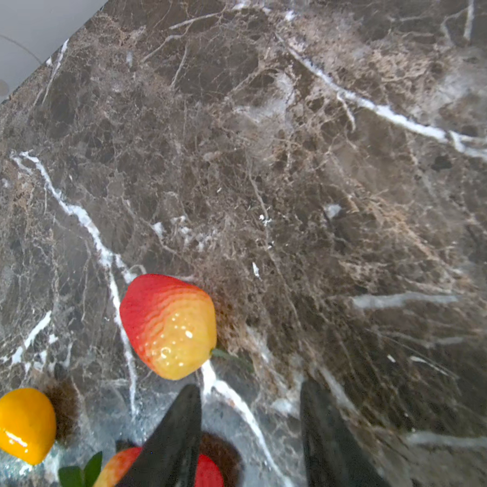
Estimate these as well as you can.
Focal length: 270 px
1. how far do I still have to push forward to be even with the strawberry at pixel <166, 310>
(Unit: centimeters) Reply in plain English.
Roughly 3.5 centimetres ahead of the tips.
2. Q: in the tool frame, how should the end effector translate to align with the strawberry at pixel <166, 310>? (Unit: centimeters) Reply in plain English.
About 3.7 centimetres left and 0.6 centimetres up.
